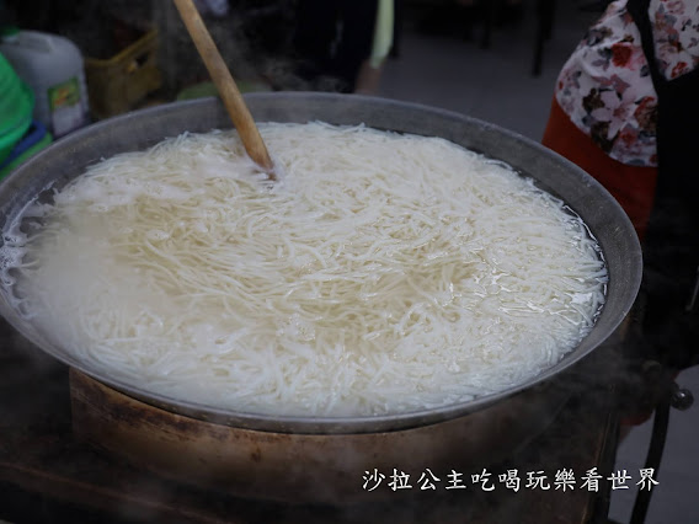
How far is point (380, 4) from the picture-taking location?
475 centimetres

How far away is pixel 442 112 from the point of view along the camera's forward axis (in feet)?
8.49

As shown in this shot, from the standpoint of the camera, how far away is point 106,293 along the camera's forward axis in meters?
1.87

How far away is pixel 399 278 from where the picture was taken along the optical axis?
1.97m

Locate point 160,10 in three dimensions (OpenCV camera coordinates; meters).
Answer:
(-1.49, -1.99, 5.43)

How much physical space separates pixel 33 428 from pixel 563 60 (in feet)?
26.4

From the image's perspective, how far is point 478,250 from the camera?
213 cm

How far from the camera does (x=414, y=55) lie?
8389 millimetres

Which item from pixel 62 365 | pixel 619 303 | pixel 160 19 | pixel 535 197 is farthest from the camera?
pixel 160 19

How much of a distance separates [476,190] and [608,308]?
0.84 metres

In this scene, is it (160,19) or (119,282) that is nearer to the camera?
(119,282)

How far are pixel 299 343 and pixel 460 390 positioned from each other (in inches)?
16.2

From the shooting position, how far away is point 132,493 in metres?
1.61

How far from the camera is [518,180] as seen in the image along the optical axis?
2.46 m

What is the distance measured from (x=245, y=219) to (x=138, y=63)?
3662 millimetres

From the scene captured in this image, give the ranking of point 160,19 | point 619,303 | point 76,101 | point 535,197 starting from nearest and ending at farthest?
point 619,303
point 535,197
point 76,101
point 160,19

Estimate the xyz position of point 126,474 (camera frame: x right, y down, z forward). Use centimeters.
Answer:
(-54, 51, 166)

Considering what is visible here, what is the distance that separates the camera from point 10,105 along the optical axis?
10.4ft

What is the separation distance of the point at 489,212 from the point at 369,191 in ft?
1.37

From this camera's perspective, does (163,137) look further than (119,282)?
Yes

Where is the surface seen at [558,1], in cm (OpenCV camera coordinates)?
(306, -381, 1011)

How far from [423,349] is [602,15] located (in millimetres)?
1935
